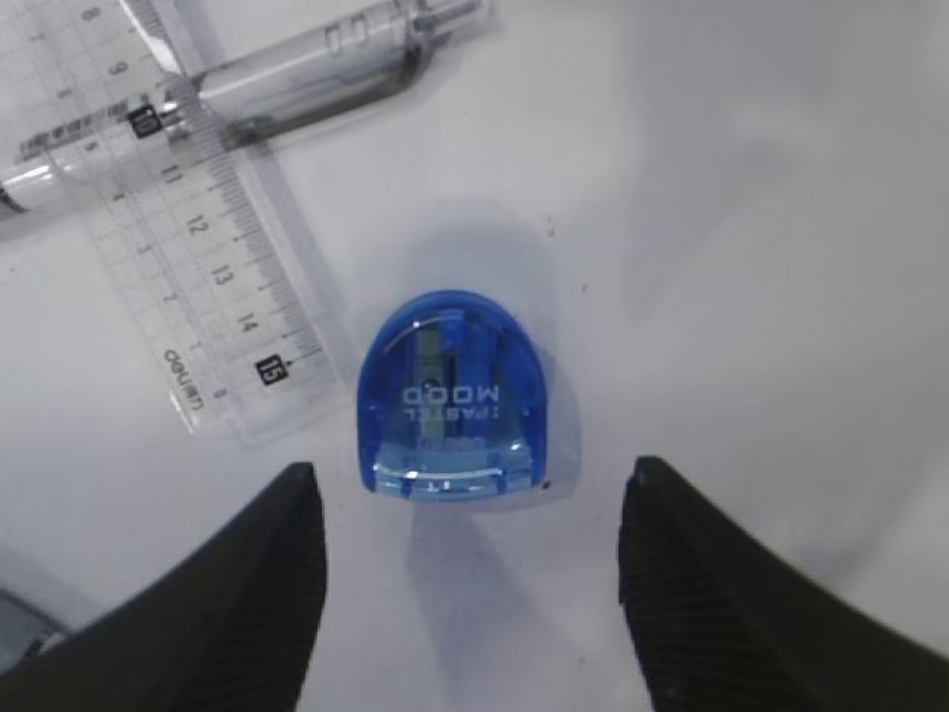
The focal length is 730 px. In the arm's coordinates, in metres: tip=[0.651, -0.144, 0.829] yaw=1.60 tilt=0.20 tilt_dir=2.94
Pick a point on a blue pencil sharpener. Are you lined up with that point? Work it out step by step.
Blue pencil sharpener: pixel (452, 389)
Going straight down, the gripper lands at: (464, 446)
Error right in the picture ≈ -0.002 m
Error up in the picture ≈ 0.011 m
Picture right, in the arm's axes = (cos(yaw), sin(yaw)) = (cos(1.60), sin(1.60)) = (-0.029, 1.000)
Picture up, in the arm's axes = (-sin(yaw), cos(yaw)) = (-1.000, -0.029)
Move = error right × picture right + error up × picture up = -0.002 × (-0.029, 1.000) + 0.011 × (-1.000, -0.029) = (-0.011, -0.002) m
Target = tip + move = (0.651, -0.144) + (-0.011, -0.002) = (0.640, -0.146) m
Length of the move = √((-0.011)² + (-0.002)²) = 0.011 m
Lined up (within 0.02 m)? 0.011 < 0.02, so yes
